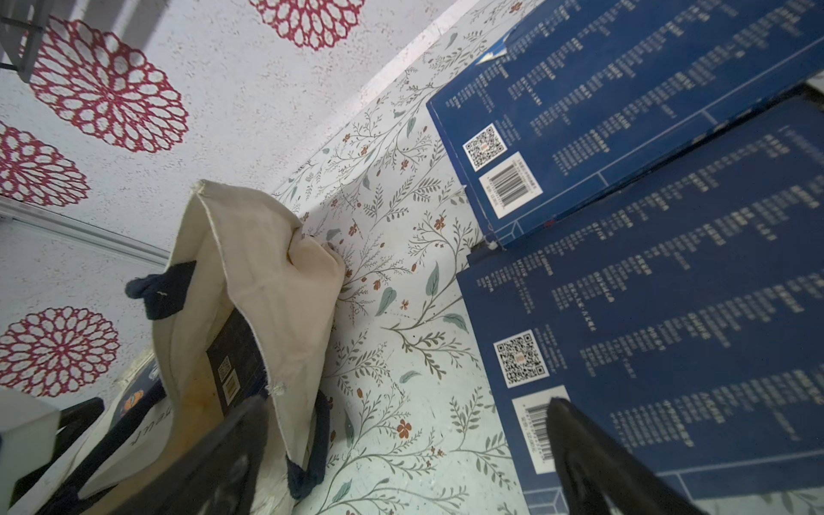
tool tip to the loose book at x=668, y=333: 12.6 centimetres.
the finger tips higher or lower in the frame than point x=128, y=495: Higher.
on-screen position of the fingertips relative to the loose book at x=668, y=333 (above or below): Below.
